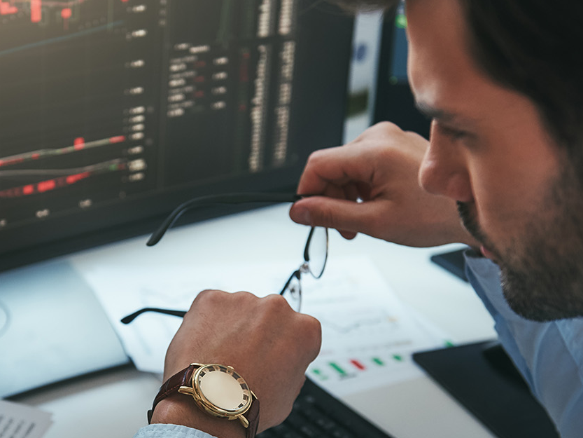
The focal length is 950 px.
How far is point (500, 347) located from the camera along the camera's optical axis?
1084 millimetres

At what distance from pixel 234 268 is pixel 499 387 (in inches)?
14.7

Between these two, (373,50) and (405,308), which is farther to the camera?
(373,50)

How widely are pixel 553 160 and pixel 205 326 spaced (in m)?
0.30

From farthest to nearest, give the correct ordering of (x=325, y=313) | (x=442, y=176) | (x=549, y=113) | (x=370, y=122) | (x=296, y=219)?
(x=370, y=122) > (x=325, y=313) > (x=296, y=219) > (x=442, y=176) > (x=549, y=113)

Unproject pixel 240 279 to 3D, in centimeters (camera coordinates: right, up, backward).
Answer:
(-6, -8, -120)

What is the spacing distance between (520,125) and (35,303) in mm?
667

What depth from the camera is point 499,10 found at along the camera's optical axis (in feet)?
1.89

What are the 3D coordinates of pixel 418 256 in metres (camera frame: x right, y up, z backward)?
(0.17, -0.05, -1.34)

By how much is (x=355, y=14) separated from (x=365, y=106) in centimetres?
62

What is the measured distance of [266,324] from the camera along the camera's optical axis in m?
0.76

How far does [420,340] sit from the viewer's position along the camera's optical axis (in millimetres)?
1117

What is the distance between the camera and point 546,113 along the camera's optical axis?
1.97 feet

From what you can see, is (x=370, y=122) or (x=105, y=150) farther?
(x=370, y=122)

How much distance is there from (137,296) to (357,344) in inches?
10.6

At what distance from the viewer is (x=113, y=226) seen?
101cm

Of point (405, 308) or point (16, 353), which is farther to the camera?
point (405, 308)

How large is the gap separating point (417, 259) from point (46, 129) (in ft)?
2.00

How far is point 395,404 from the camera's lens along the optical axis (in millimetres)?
997

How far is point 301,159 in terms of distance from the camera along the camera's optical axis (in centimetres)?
115

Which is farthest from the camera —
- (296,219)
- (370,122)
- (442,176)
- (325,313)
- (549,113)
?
(370,122)

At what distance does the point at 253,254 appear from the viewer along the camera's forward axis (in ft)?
4.28

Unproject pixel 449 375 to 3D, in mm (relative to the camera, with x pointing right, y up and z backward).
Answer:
(169, -168, -1042)
